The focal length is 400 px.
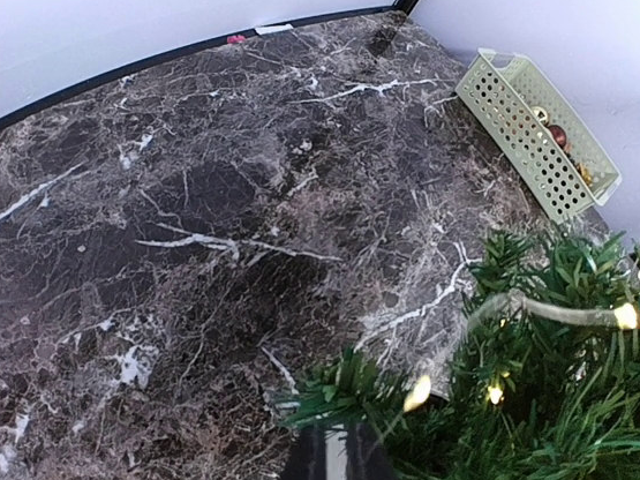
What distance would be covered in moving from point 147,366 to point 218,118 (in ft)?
0.783

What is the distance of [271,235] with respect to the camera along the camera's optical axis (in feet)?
1.074

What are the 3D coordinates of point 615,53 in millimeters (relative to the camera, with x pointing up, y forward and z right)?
(328, 511, 525)

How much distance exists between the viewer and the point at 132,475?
0.203 m

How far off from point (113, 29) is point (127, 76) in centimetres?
5.3

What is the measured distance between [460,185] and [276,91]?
0.246 metres

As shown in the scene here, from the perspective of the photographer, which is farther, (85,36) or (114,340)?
(85,36)

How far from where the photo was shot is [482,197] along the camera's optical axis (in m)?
0.471

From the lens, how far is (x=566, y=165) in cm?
46.5

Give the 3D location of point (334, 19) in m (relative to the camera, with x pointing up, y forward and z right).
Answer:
(0.342, 0.549, 0.022)

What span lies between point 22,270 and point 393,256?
1.038 ft

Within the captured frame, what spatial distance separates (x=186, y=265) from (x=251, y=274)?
52 mm

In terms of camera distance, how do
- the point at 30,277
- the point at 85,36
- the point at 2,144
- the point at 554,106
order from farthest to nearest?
the point at 554,106 → the point at 85,36 → the point at 2,144 → the point at 30,277

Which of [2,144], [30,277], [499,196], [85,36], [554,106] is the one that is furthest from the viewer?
[554,106]

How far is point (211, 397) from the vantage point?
249 mm

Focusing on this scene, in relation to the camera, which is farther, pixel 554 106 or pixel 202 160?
pixel 554 106

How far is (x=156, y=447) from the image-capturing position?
218mm

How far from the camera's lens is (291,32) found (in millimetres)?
483

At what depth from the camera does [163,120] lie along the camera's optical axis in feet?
1.107

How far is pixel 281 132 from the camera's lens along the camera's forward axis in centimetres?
38.7

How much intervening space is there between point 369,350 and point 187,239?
6.68 inches

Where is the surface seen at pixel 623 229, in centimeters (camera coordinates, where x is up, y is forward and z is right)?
(1.8, 66.5, 64.0)

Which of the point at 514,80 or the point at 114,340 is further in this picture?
the point at 514,80
